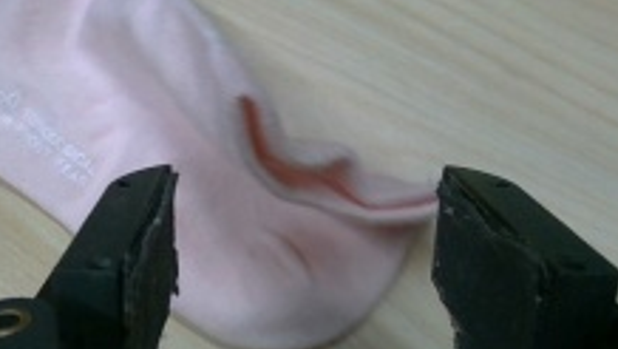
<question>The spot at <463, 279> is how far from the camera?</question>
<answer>0.091 meters</answer>
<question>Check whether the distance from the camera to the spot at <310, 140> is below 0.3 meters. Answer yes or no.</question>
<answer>yes</answer>
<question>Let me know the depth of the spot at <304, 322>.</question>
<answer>0.144 meters</answer>
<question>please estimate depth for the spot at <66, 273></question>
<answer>0.069 meters</answer>
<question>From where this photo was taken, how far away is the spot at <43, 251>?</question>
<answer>0.155 meters</answer>
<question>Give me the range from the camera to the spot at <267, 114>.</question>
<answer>0.164 meters</answer>
